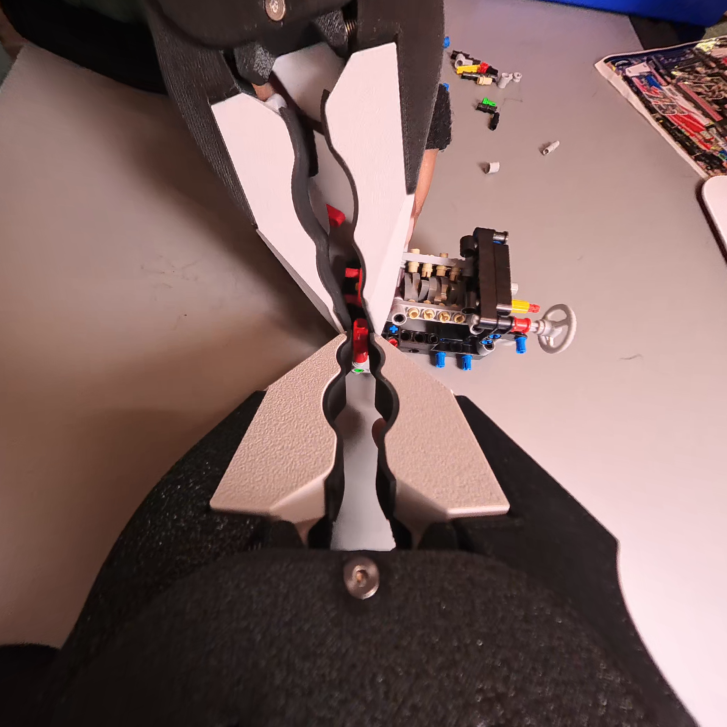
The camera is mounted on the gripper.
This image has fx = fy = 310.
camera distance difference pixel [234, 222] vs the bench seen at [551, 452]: 3.2 centimetres
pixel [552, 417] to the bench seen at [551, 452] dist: 2.1 centimetres
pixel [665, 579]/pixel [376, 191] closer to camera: pixel [376, 191]
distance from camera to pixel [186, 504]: 6.4 centimetres
